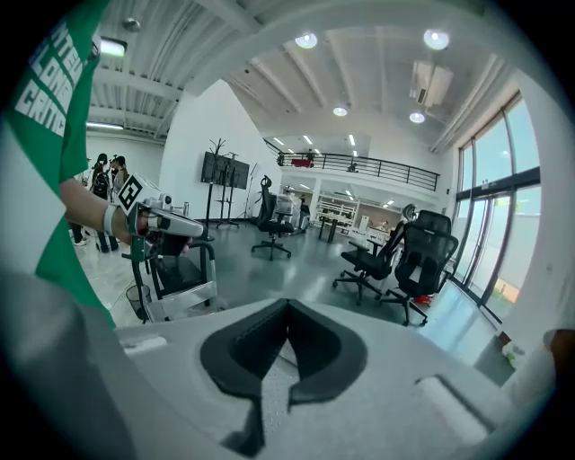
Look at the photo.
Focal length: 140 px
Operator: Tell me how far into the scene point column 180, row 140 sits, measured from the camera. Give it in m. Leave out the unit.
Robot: 1.83
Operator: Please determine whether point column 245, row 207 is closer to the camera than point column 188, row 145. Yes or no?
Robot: no
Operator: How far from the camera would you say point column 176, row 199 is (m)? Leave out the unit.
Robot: 2.20
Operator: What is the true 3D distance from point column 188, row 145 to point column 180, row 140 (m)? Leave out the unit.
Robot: 0.21
